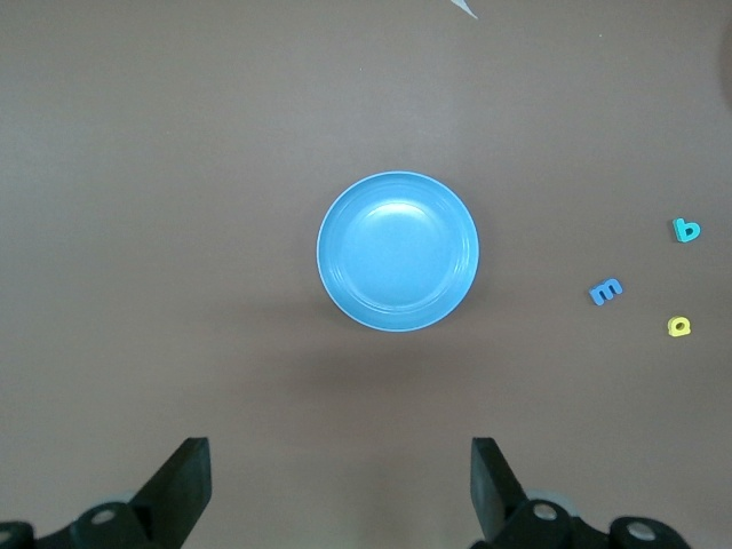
Query: In the gripper's own coordinates, how far up or down is the blue plate at (x=396, y=251) from its approach axis?
a. up 6 cm b. down 6 cm
Result: a. up 6 cm
Query: Measured only along the gripper's pointing direction, how far away from the fingertips is the blue plate at (x=396, y=251)?
a. 19 cm b. 84 cm c. 176 cm d. 40 cm
Result: d. 40 cm
Query: Where does the blue plate at (x=396, y=251) sit, left or right, with respect to the gripper?
a. left b. right
Result: b. right
